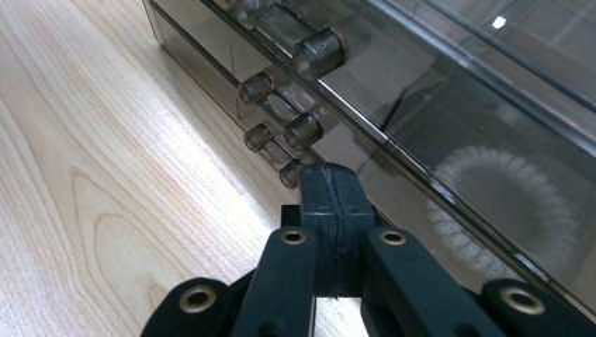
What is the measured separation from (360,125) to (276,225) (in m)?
0.074

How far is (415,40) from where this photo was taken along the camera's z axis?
2.40 inches

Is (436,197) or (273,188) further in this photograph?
(273,188)

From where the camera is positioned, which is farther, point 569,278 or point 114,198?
point 114,198

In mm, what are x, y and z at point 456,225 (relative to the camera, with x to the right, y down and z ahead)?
(38, 14, 72)

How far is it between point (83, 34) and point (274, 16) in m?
0.176

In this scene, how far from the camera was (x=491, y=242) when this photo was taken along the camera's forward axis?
0.252 feet

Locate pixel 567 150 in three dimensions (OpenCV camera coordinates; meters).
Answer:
(0.046, -0.003, 0.052)

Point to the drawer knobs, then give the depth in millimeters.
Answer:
(304,131), 91 millimeters

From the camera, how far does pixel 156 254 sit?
136mm

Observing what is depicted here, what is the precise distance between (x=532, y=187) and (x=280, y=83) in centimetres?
7.9

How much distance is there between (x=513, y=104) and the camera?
0.179 feet

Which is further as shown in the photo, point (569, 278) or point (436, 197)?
point (436, 197)

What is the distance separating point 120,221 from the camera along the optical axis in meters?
0.142

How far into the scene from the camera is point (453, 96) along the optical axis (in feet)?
0.205

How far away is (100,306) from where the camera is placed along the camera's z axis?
0.125 m

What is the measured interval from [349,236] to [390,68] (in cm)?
4.1

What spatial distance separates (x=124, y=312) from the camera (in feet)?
0.410
